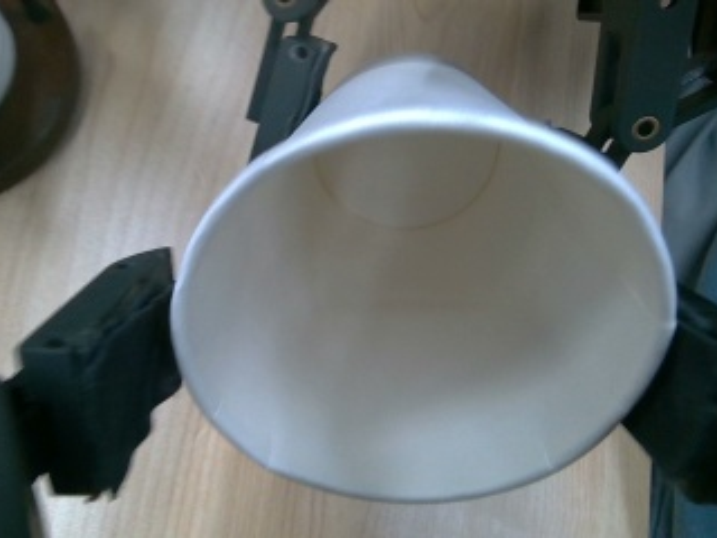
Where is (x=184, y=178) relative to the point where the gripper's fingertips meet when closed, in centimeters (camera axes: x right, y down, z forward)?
(-7.1, -3.9, 7.9)

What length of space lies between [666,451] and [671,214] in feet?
0.625

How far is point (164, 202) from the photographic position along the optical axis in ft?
0.614

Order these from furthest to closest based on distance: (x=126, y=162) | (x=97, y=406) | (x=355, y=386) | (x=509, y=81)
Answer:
(x=509, y=81) → (x=126, y=162) → (x=355, y=386) → (x=97, y=406)

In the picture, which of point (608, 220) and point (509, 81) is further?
point (509, 81)

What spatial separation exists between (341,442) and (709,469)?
0.057 metres

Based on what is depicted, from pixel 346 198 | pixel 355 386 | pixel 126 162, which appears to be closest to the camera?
pixel 355 386

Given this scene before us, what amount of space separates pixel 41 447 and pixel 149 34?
0.619 ft

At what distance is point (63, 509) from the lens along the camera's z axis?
6.29 inches

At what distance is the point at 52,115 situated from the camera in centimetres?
17.4

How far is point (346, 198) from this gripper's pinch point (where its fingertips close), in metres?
0.055

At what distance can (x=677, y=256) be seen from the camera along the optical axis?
0.228 m

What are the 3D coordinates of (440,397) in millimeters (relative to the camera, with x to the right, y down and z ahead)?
(16, 26, 100)

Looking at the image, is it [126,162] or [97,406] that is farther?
[126,162]

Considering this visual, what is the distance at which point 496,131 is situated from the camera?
58 mm

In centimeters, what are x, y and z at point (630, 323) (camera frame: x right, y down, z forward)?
(4.3, 0.9, 8.1)

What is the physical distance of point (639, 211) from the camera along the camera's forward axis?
67 millimetres

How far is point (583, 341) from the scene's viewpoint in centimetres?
9.0

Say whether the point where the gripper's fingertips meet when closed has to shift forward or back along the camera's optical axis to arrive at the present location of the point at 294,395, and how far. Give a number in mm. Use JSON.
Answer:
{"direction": "back", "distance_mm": 18}

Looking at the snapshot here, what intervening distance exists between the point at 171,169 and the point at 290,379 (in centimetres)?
12.9

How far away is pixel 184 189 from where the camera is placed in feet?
0.623

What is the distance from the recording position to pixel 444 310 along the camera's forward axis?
12.4 centimetres

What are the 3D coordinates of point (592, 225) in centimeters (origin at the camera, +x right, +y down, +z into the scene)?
(3.9, -0.7, 8.5)

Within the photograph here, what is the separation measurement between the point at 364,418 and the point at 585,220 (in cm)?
5.4

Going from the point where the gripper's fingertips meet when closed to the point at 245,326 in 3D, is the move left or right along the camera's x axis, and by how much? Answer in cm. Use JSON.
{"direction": "left", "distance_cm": 2.3}

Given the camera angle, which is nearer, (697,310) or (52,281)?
(697,310)

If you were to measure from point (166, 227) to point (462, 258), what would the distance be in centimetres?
11.5
